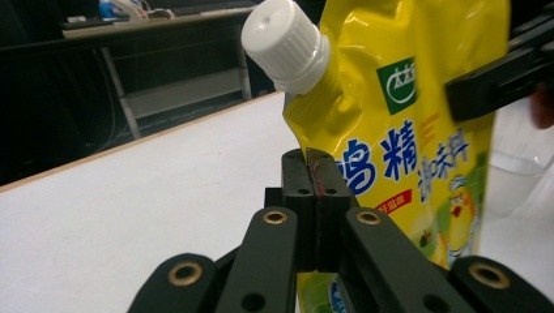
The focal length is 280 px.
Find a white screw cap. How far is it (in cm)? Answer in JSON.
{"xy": [281, 41], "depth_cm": 8.7}
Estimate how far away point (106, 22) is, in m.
1.087
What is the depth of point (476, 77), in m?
0.128
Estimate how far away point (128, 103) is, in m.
1.545
